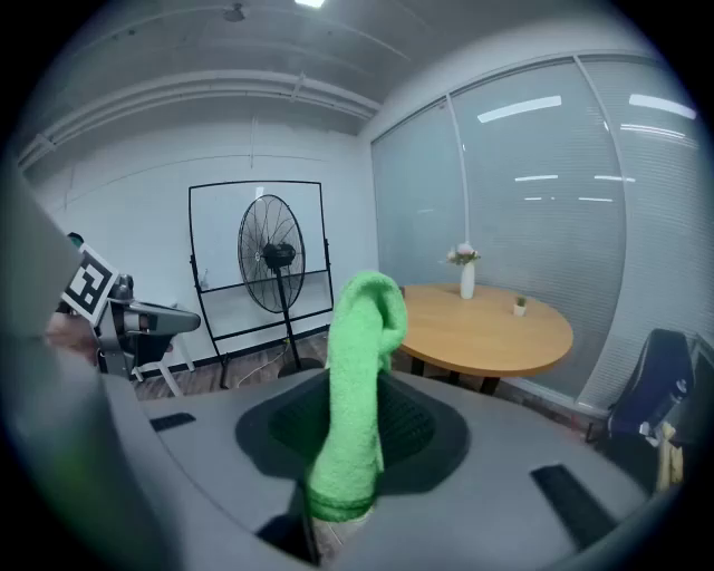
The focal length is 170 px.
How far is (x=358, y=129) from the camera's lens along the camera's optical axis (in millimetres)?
1913

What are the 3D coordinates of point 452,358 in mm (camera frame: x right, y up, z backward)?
(274, -214, -435)

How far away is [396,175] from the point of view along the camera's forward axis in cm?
163.6

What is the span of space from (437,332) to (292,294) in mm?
1059

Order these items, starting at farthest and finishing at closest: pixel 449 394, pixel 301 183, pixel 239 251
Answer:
pixel 301 183
pixel 239 251
pixel 449 394

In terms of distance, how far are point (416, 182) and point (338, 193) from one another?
997 mm

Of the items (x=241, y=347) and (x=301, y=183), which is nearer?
(x=301, y=183)

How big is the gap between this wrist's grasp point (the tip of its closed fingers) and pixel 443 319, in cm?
67.8

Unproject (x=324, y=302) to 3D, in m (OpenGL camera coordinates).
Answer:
(-0.443, -0.220, -2.111)

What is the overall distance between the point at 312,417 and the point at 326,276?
2041 mm

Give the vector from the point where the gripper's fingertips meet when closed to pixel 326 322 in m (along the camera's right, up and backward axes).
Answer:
(-0.429, -0.447, -2.097)

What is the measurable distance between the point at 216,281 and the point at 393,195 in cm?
196.8

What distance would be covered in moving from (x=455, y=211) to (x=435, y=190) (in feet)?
0.936

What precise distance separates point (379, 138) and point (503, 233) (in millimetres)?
1807

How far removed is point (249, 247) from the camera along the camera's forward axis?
1014 millimetres

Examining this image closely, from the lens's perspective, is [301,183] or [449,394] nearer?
[449,394]

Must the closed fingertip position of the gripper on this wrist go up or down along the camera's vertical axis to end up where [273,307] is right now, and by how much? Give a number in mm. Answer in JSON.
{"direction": "down", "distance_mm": 112}

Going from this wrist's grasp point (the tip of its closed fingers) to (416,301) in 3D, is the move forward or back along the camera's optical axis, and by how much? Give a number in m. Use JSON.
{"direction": "forward", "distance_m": 0.797}

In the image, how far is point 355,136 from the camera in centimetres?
197.5

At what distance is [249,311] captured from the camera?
1604 mm

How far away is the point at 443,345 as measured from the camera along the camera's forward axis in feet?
1.651

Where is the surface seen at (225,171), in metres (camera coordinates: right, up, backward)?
(-1.400, 1.208, -1.293)

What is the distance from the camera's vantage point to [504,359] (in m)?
0.375

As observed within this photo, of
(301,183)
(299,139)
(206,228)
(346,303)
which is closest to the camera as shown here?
(346,303)

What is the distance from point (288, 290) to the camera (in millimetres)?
1243

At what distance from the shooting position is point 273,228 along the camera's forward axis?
106.8 centimetres

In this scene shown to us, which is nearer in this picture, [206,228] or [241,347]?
[206,228]
